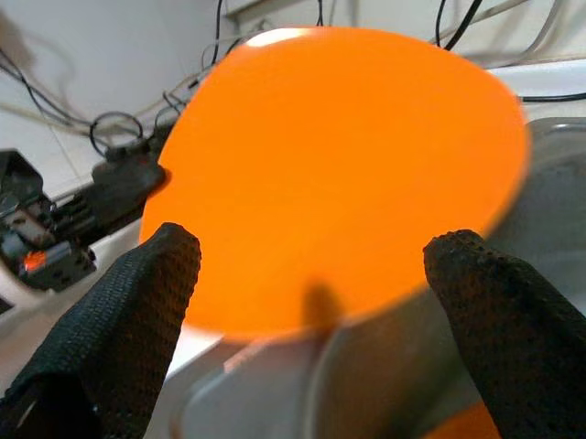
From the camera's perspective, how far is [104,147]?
75.3cm

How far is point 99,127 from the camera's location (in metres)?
0.732

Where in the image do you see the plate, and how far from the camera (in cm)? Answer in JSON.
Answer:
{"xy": [339, 165], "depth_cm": 20.4}

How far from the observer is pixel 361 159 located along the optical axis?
201 millimetres

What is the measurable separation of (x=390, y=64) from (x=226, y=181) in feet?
0.409

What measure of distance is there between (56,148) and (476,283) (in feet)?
2.668

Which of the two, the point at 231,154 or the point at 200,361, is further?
the point at 231,154

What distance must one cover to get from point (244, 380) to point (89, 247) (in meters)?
0.155

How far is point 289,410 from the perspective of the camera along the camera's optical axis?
0.151 m

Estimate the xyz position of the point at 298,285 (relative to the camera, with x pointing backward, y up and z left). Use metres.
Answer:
(-0.181, -0.035, -0.003)

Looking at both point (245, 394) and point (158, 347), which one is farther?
point (245, 394)

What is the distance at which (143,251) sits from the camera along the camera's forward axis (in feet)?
0.265

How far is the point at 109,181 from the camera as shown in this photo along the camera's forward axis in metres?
0.256

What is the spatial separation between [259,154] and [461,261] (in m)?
0.174

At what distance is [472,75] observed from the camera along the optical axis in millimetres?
200

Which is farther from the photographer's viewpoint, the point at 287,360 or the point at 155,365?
the point at 287,360

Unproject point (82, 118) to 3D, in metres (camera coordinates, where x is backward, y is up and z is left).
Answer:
(-0.708, 0.188, 0.406)

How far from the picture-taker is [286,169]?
0.221 meters
